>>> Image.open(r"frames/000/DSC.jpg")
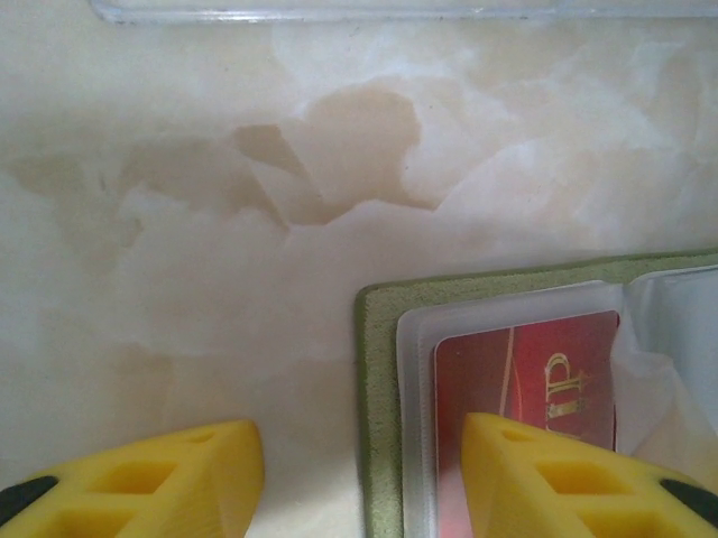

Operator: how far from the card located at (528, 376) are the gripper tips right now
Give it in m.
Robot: 0.046
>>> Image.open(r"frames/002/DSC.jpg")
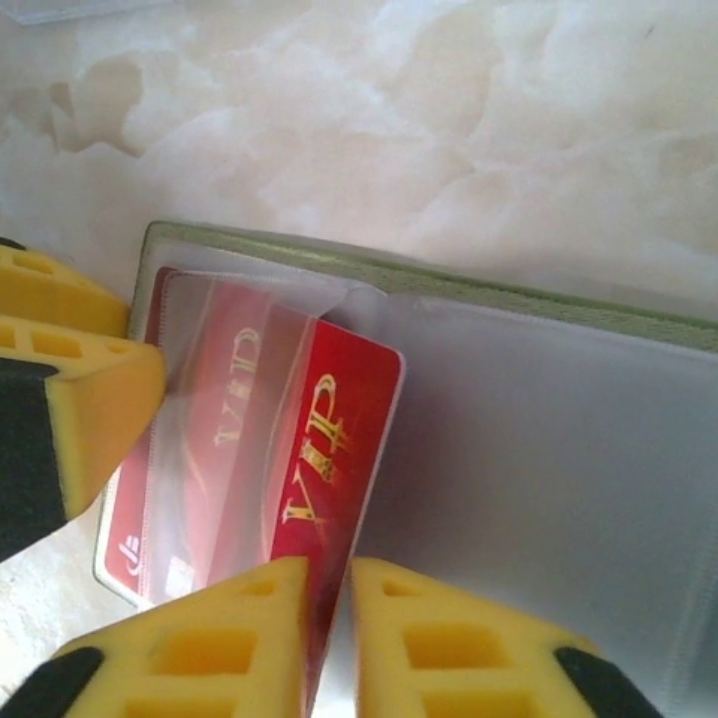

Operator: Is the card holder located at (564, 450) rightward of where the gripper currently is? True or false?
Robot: true
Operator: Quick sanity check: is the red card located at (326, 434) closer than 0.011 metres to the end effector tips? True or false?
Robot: false
